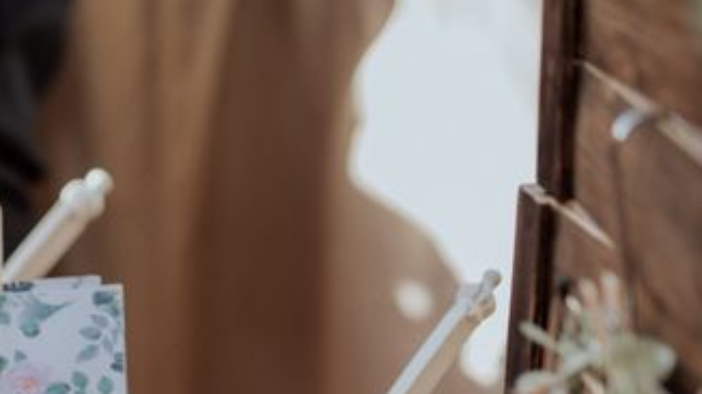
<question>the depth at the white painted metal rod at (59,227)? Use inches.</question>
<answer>I'd estimate 72.3 in.</answer>
